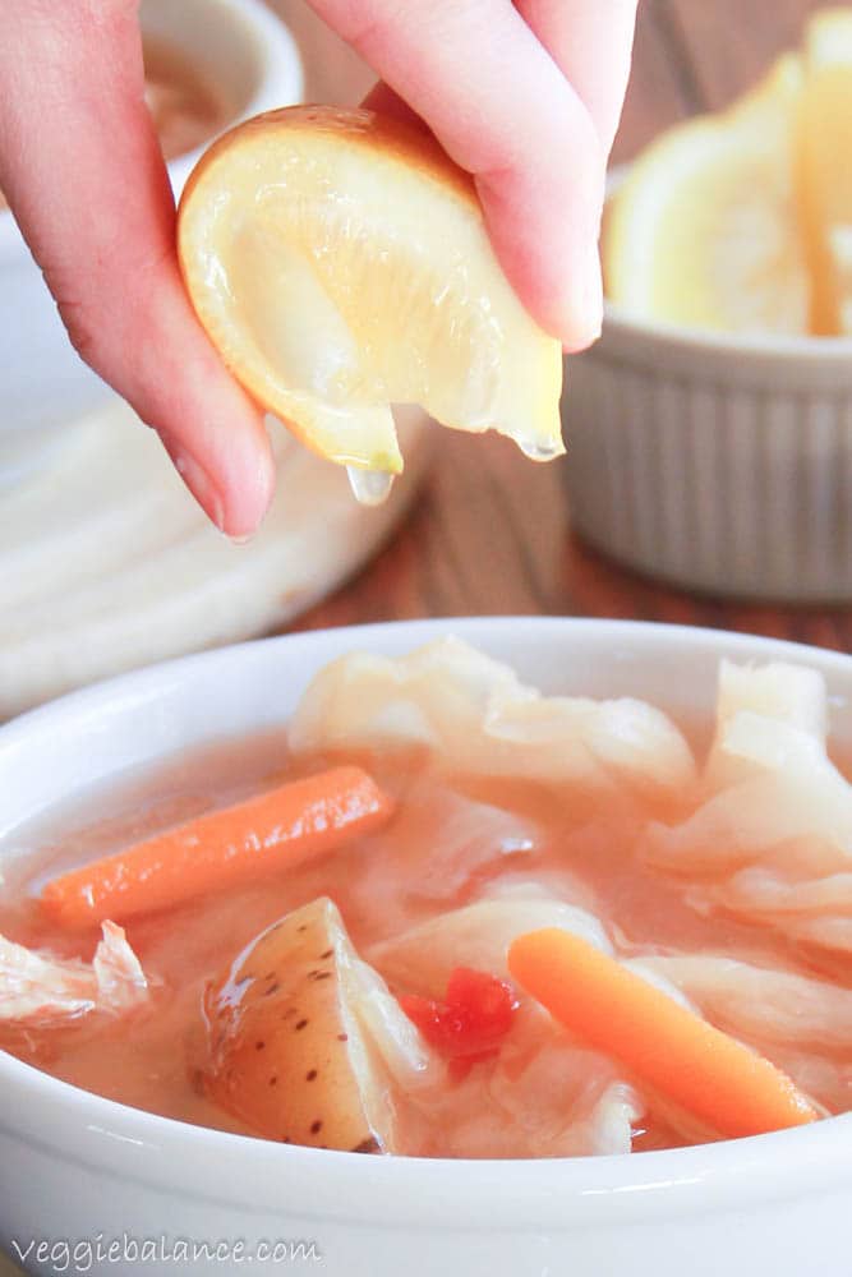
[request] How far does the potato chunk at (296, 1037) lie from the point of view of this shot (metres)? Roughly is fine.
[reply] Approx. 0.40 metres
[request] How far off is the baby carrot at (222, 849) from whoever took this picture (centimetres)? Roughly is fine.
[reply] Approx. 46 centimetres
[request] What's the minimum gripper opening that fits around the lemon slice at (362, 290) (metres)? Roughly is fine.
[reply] Approx. 0.04 metres
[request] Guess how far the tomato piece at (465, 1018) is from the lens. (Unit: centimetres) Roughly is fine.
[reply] Approx. 41 centimetres
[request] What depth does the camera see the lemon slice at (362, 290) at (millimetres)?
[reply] Approx. 402 millimetres
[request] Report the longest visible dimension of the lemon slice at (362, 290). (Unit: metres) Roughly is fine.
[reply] Approx. 0.06 metres
